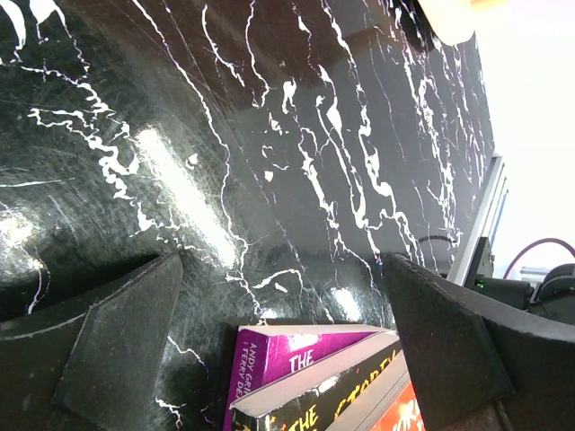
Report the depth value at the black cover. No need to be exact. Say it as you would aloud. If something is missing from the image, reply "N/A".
Sixteen centimetres
